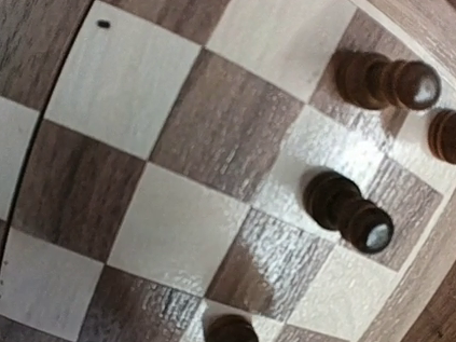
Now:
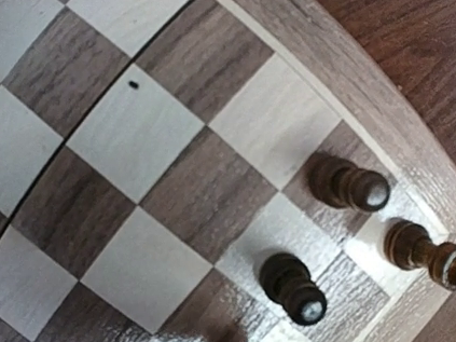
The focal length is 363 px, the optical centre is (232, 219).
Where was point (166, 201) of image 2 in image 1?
[179, 147]
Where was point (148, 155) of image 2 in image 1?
[144, 101]
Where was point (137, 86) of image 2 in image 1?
[108, 25]
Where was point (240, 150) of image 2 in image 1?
[251, 67]
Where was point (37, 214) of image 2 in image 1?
[36, 206]
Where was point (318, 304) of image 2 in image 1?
[384, 227]
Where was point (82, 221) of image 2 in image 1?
[89, 198]
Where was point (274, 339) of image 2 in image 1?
[332, 267]
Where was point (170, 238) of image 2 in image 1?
[195, 188]
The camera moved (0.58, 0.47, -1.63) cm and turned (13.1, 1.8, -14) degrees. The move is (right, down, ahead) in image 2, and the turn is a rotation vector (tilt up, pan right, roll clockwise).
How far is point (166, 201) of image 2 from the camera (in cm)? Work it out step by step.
Same point in image 1: (179, 147)
Lens distortion: small
With the camera's turn undone = (179, 147) rotated by (-13.1, -1.8, 14) degrees = (177, 218)
Disparity in y = 218 - 201 = 17 px
Pixels from centre = 218 - 219 = -1 px
Depth = (focal length * move down - pixels from centre * move ahead) / disparity = (363 * 0.47 - (-1) * (-1.63)) / 17 = (170.61 - 1.63) / 17 = 168.98 / 17 = 9.9 cm
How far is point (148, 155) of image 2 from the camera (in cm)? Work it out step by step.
Same point in image 1: (144, 101)
Lens distortion: too large to triangulate
Depth ≈ 10.1 cm
